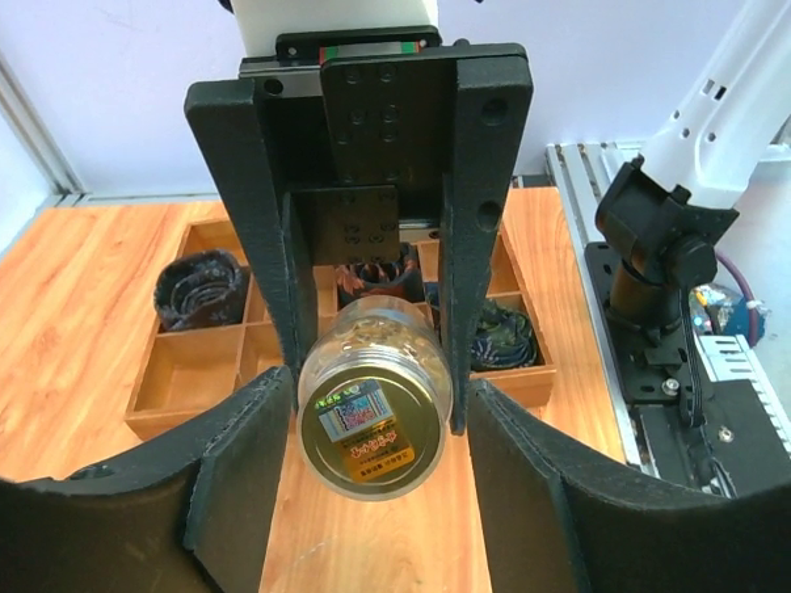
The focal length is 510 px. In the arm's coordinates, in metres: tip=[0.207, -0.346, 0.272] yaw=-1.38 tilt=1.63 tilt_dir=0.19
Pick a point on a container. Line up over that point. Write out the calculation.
Container: pixel (375, 383)
Where the gripper would land: (376, 383)
Gap right in the image ≈ 0.002 m
Gap up in the image ≈ -0.011 m
Image right, in the arm's axes = (cos(yaw), sin(yaw)) = (cos(-1.38), sin(-1.38)) = (0.190, -0.982)
Image up, in the arm's axes = (-sin(yaw), cos(yaw)) = (0.982, 0.190)
Move = gap right * image right + gap up * image up = 0.002 * (0.190, -0.982) + (-0.011) * (0.982, 0.190) = (-0.010, -0.004) m
Target = tip + move = (0.207, -0.346) + (-0.010, -0.004) = (0.197, -0.350) m
Distance to move = sqrt((-0.010)^2 + (-0.004)^2) = 0.011 m
Lined up before the move (within 0.02 m)? 0.011 < 0.02, so yes
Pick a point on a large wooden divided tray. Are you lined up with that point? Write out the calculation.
Large wooden divided tray: pixel (192, 368)
Where the gripper would land: (376, 383)
Gap right in the image ≈ -0.221 m
Gap up in the image ≈ 0.212 m
Image right, in the arm's axes = (cos(yaw), sin(yaw)) = (cos(-1.38), sin(-1.38)) = (0.190, -0.982)
Image up, in the arm's axes = (-sin(yaw), cos(yaw)) = (0.982, 0.190)
Move = gap right * image right + gap up * image up = -0.221 * (0.190, -0.982) + 0.212 * (0.982, 0.190) = (0.166, 0.257) m
Target = tip + move = (0.207, -0.346) + (0.166, 0.257) = (0.373, -0.089) m
Distance to move = sqrt(0.166^2 + 0.257^2) = 0.306 m
Lined up (within 0.02 m)? 0.306 >= 0.02, so no
